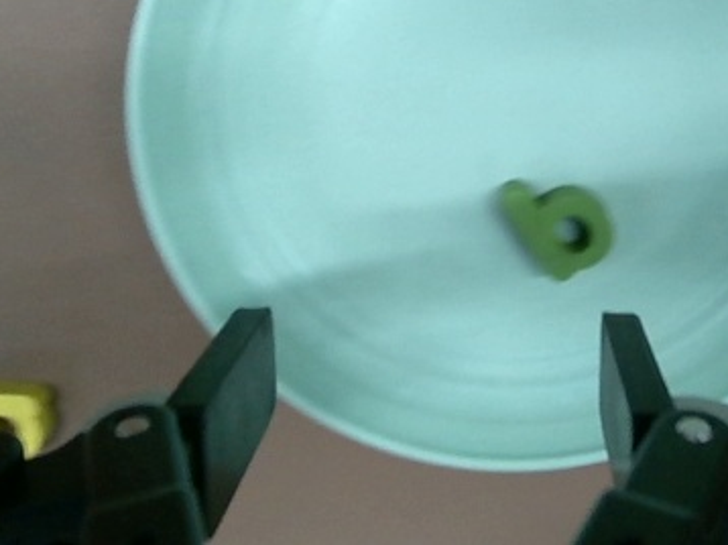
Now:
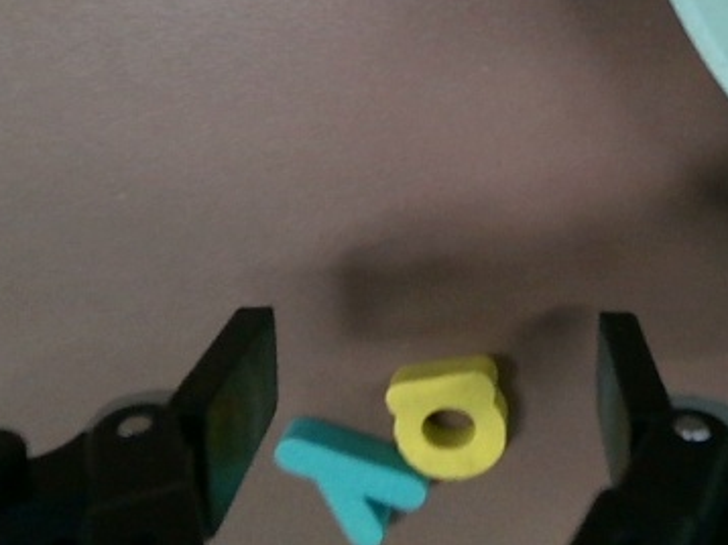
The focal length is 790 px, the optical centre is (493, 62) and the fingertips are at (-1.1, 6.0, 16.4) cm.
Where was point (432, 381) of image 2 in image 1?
out of view
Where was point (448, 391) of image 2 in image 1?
[4, 404]
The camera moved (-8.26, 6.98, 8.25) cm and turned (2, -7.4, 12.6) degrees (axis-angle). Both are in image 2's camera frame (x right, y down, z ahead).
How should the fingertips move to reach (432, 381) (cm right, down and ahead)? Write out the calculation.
Match in image 1: out of view, so can't triangulate
Depth by eye ~ 16.9 cm
Right of the camera = (x - centre x) * depth / focal length = (432 - 493) * 16.9 / 790 = -1.3 cm
Down from the camera = (y - centre y) * depth / focal length = (381 - 62) * 16.9 / 790 = 6.8 cm
Offset = (right, down, depth) - fingertips = (-1.3, 6.8, 16.9) - (-1.1, 6.0, 16.4) = (-0.2, 0.8, 0.5) cm
Between the fingers? yes
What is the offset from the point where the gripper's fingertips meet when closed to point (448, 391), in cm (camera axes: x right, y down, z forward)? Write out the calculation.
Match in image 1: (4, 404)
Lens distortion: small
Corrected for the turn = (4, 404) rotated by (-2, 7.4, -12.6) degrees = (211, 499)
Shift in x = 211 - 448 = -237 px
Pixels from centre = 211 - 493 = -282 px
Depth = (focal length * move right - pixels from centre * move ahead) / shift = (790 * (-8.26) - (-282) * 8.25) / (-237) = (-6525.4 - (-2326.5)) / (-237) = -4198.9 / (-237) = 17.7 cm
Right of the camera = (x - centre x) * depth / focal length = (448 - 493) * 17.7 / 790 = -1.0 cm
Down from the camera = (y - centre y) * depth / focal length = (391 - 62) * 17.7 / 790 = 7.4 cm
Offset = (right, down, depth) - fingertips = (-1.0, 7.4, 17.7) - (-1.1, 6.0, 16.4) = (0.1, 1.4, 1.3) cm
Between the fingers? maybe
